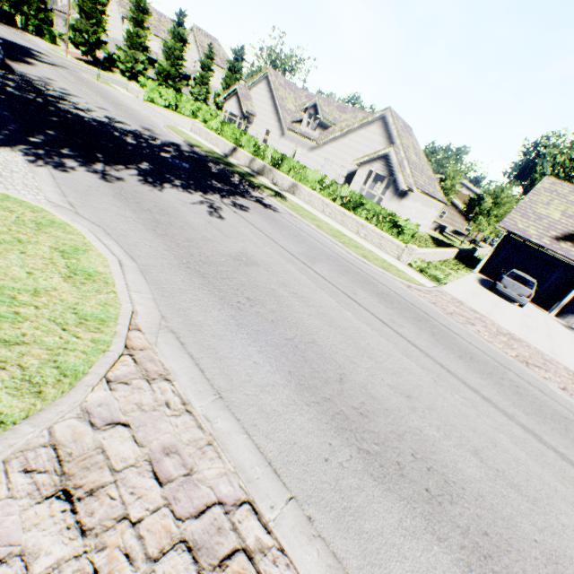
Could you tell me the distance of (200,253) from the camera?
6629 millimetres

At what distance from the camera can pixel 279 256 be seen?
8430 millimetres

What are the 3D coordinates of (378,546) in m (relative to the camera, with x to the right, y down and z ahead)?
(0.92, 2.59, 2.86)

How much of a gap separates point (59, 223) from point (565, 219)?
26416 millimetres

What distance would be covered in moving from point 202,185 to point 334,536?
38.0ft

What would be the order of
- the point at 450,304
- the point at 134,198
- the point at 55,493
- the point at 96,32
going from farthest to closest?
the point at 96,32
the point at 450,304
the point at 134,198
the point at 55,493

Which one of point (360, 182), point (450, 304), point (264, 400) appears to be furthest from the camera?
point (360, 182)

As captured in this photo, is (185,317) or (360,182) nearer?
(185,317)

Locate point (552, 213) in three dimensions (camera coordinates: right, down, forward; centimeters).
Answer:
(1779, -489, 1920)

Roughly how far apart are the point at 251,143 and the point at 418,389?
1990 cm

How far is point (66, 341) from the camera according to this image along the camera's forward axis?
3.30m

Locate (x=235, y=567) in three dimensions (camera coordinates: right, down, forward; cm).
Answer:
(-41, 224, 230)

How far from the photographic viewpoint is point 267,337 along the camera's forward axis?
497 centimetres

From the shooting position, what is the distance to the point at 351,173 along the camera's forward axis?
25688 mm

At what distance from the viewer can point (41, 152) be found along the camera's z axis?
25.5 ft

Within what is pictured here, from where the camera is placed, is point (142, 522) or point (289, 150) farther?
point (289, 150)

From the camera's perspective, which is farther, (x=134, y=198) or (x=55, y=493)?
(x=134, y=198)

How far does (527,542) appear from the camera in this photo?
3611 millimetres

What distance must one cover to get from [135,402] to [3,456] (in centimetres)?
103

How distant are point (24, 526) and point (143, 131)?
18.5 m

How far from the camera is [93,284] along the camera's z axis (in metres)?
4.24

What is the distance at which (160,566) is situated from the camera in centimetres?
213

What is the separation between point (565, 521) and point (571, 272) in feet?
70.8
